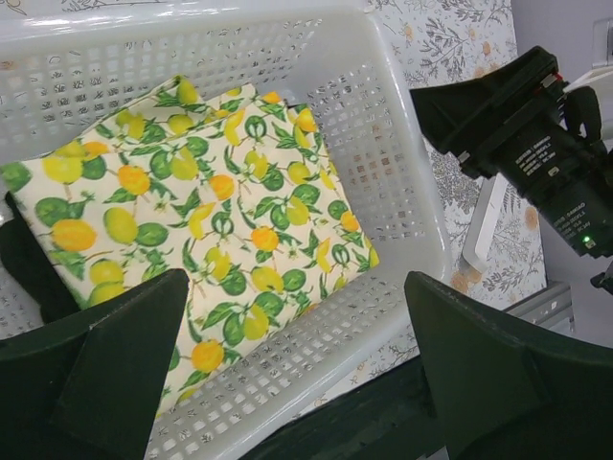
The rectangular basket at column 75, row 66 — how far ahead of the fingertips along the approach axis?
13.5 cm from the fingertips.
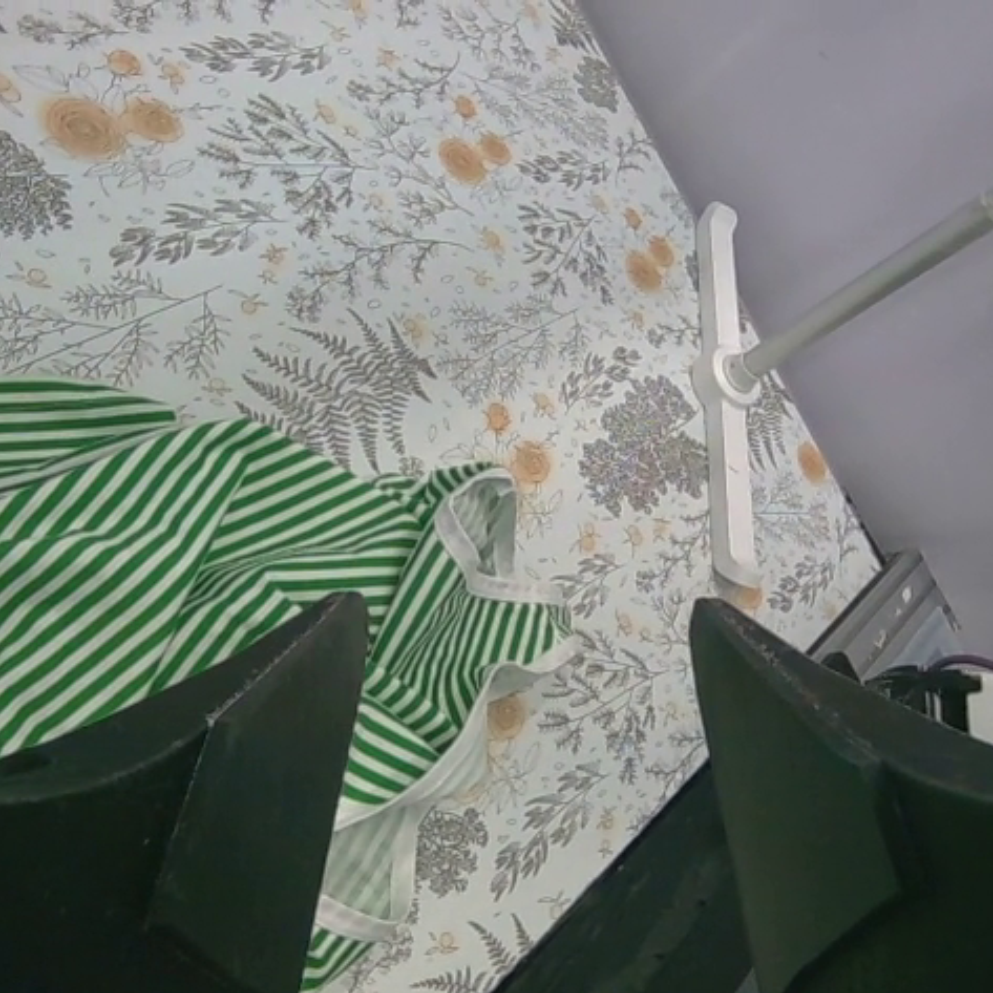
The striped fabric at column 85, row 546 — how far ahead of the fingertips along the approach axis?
11.7 cm from the fingertips.
